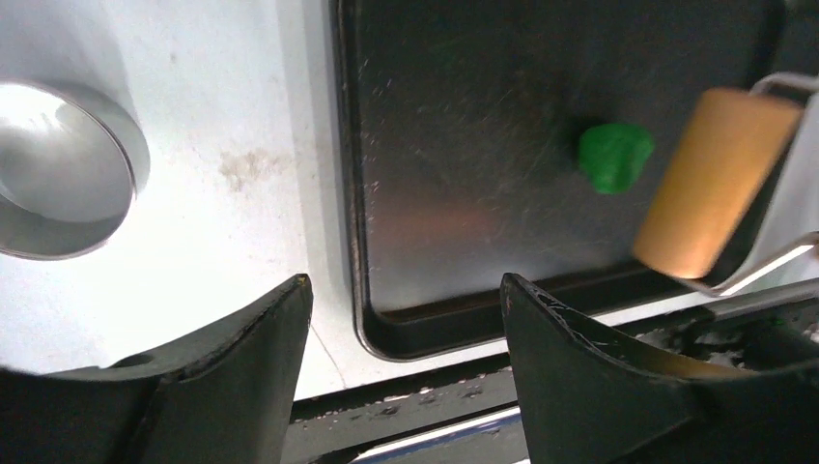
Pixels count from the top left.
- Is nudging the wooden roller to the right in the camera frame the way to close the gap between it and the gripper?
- No
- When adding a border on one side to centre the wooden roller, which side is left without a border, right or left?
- Left
